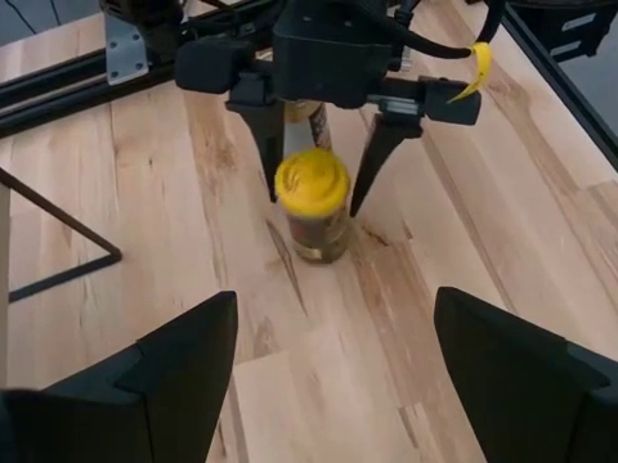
Give me the range from the camera to the yellow-lidded spice jar located at (310, 175). Give it in inches. 10.9 inches
Which way is the yellow-lidded spice jar located at (310, 175) from the fingertips, left or right, and how far? Give it in inches. Left: 0.3 inches
